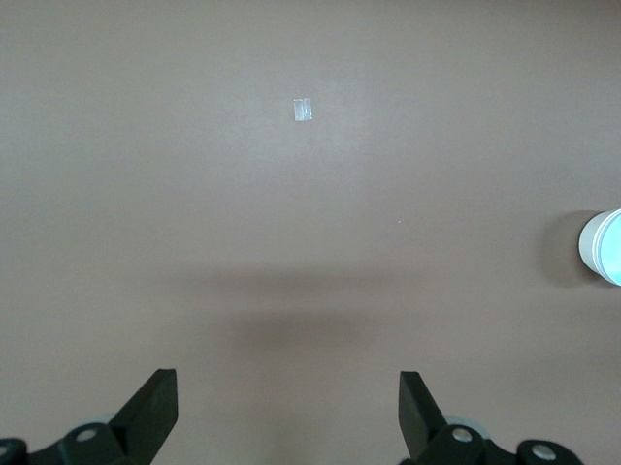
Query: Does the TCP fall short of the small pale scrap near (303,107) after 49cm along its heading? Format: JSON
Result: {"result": false}
